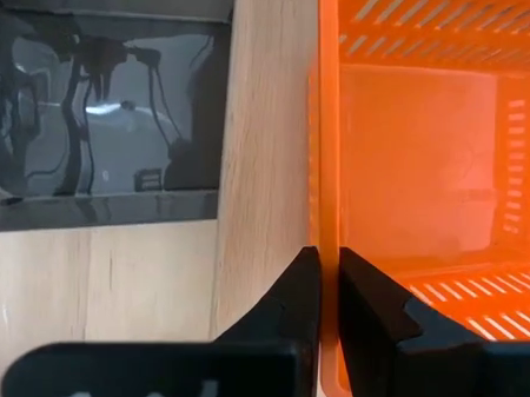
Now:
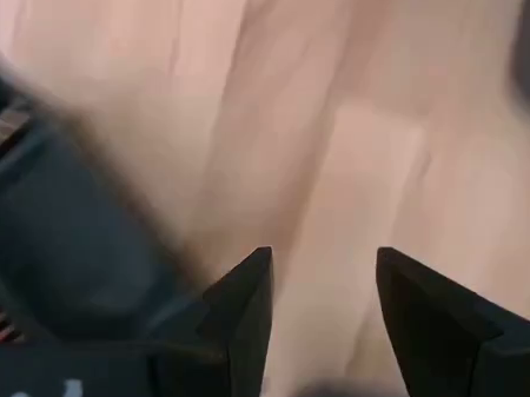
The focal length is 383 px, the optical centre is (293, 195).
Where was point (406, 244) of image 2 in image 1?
out of view
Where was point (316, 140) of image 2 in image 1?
out of view
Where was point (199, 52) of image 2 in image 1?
out of view
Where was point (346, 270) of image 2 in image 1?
out of view
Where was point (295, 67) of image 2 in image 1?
out of view
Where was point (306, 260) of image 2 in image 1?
out of view
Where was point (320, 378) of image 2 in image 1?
out of view
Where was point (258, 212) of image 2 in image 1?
out of view
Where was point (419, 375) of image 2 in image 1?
on the gripper
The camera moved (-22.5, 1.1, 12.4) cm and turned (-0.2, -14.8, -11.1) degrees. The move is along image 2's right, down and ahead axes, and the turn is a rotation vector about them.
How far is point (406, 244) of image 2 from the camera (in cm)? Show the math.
Match in image 1: out of view, so can't triangulate
Depth by eye: about 18.3 cm
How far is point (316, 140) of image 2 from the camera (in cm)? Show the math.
Match in image 1: out of view, so can't triangulate
Depth by eye: about 17.7 cm
